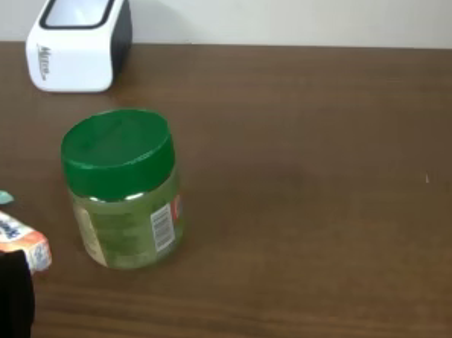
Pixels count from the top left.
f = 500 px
[request] How long is the jar at (117, 146) in actual size? (in meters)
[reply] That's around 0.099m.
[request] how far away is the jar at (117, 146) from the camera in this shot
(in meters)
[reply] It's about 0.290m away.
[request] Ignore everything else; how wide is the jar at (117, 146)? (in meters)
[reply] Probably around 0.062m.
[request] What distance is there between the barcode at (162, 218) and the jar at (117, 146)? (in meters)
[reply] I get 0.053m.
[request] I'd like the distance from the camera to the barcode at (162, 218). (in meters)
[reply] 0.304m from the camera.
